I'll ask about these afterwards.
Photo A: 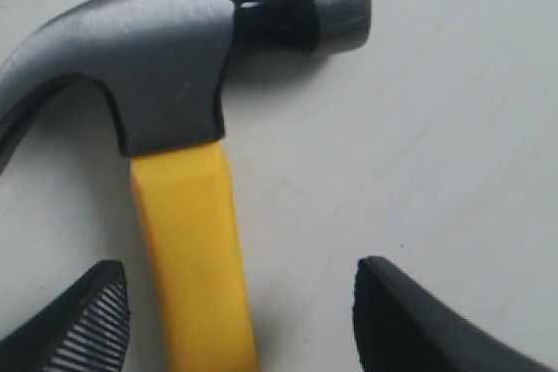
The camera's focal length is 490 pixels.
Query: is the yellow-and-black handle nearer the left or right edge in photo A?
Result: Left
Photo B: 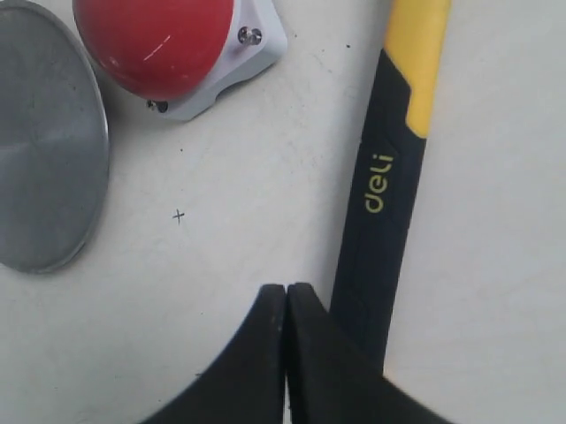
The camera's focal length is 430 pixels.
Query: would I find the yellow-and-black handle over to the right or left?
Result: Right
